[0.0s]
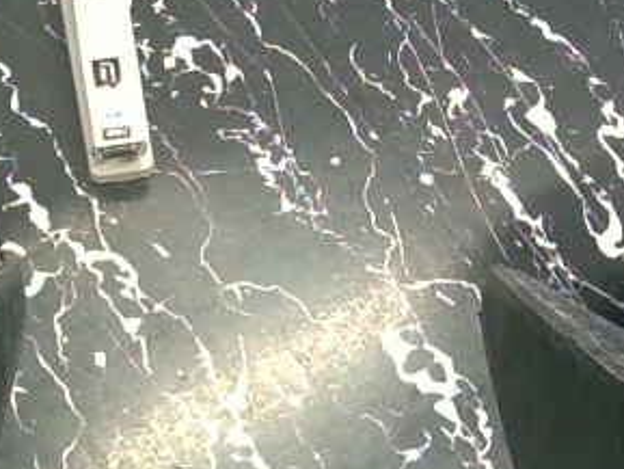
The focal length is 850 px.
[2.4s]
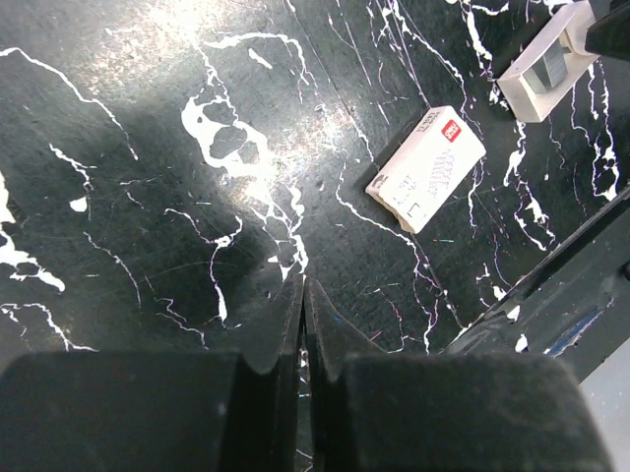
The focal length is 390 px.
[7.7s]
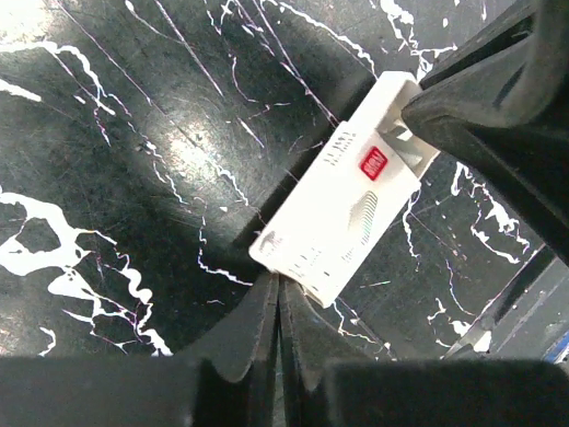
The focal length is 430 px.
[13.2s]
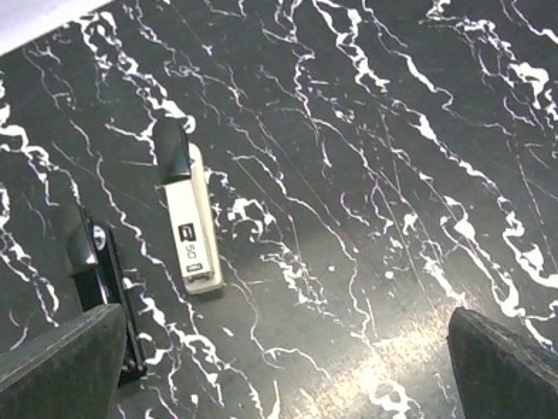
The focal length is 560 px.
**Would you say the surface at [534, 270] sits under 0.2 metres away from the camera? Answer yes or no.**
No

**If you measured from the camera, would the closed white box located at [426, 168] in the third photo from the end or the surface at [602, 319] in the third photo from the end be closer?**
The closed white box located at [426, 168] in the third photo from the end is in front.

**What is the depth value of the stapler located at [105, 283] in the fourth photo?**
Looks like 0.450 metres.

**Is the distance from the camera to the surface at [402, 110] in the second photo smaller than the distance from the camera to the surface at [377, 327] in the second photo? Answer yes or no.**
Yes

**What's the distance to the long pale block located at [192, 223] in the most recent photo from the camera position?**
Maybe 0.459 metres.

